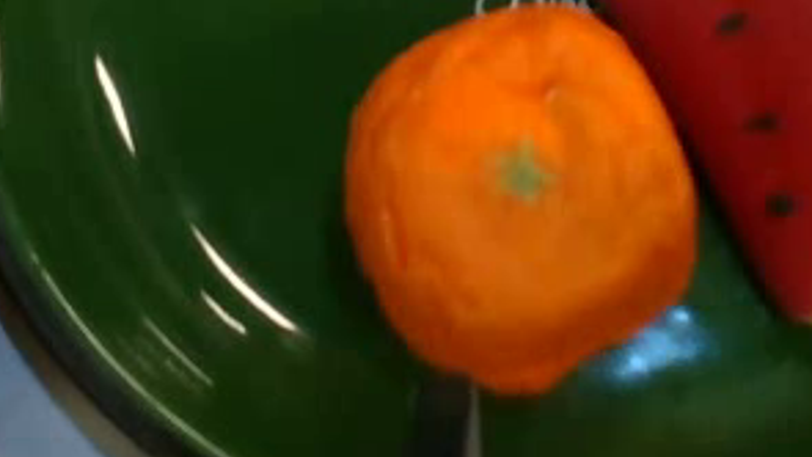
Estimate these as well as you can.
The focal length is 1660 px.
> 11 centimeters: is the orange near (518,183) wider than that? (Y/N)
N
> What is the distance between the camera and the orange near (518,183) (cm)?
26.6 centimeters
